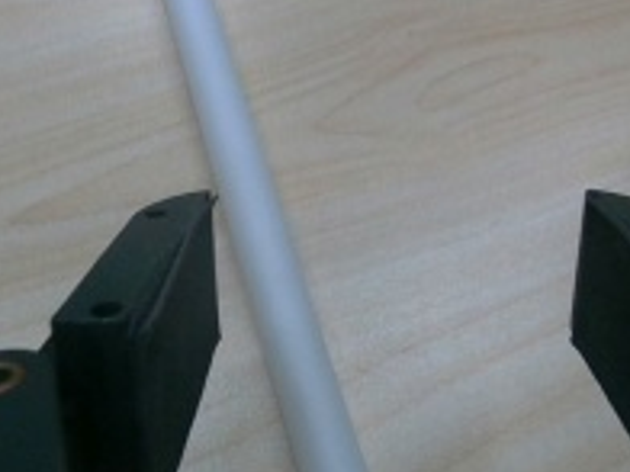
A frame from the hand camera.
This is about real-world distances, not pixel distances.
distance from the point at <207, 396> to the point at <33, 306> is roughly 4.2 centimeters
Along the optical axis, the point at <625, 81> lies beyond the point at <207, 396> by 3.1 centimeters.
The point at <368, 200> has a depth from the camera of 16.3 centimeters.
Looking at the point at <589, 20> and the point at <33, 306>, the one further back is the point at <589, 20>.
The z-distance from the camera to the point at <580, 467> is 14.0 centimeters.
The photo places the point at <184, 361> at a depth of 8.7 centimeters.
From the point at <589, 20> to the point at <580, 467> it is 11.7 centimeters.
